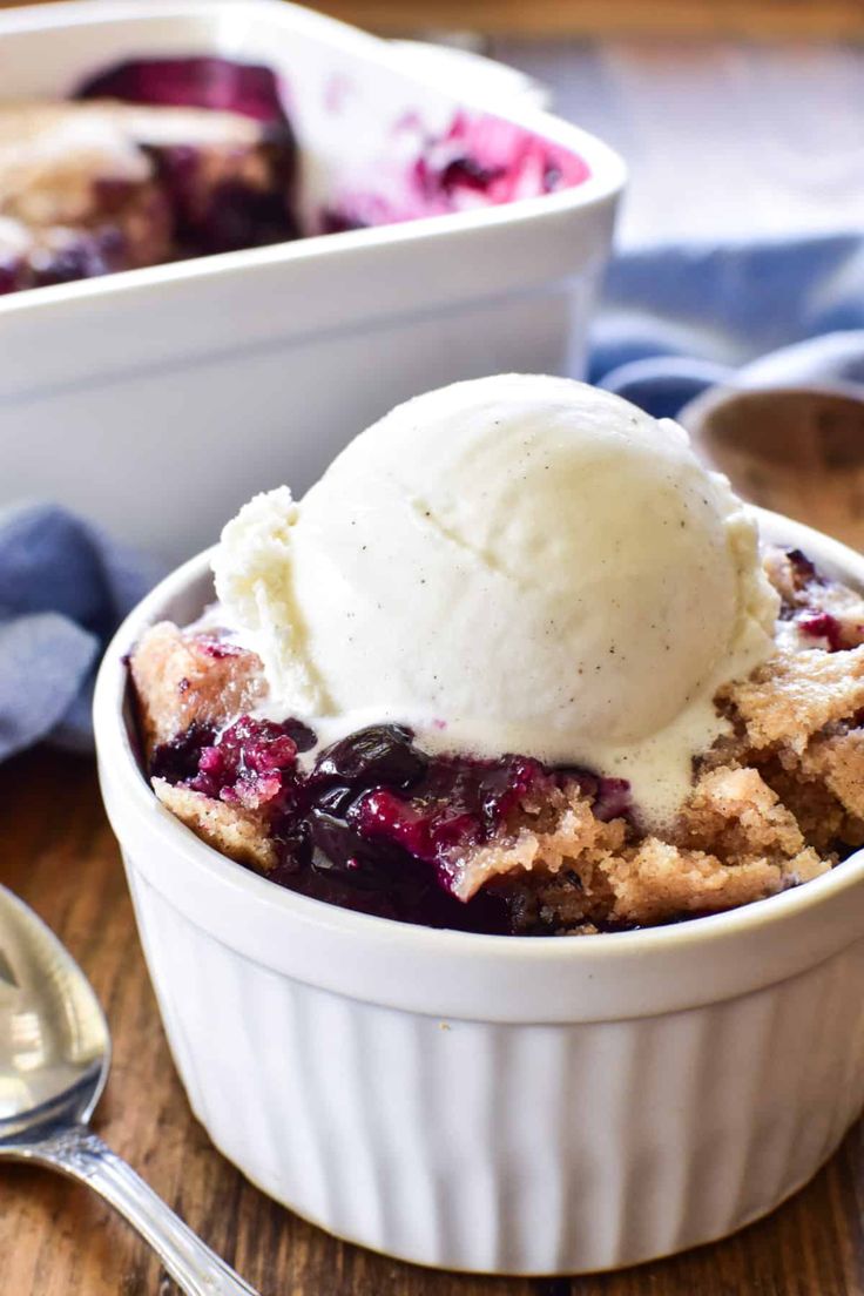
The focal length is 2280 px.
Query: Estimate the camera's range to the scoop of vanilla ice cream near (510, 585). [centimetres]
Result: 25
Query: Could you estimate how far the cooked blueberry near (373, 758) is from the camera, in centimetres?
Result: 25
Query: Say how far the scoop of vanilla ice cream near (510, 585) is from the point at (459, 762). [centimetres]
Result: 2
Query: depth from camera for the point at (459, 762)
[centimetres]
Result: 25
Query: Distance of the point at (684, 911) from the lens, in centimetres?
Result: 24
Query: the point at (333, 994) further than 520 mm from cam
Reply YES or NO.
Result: NO.
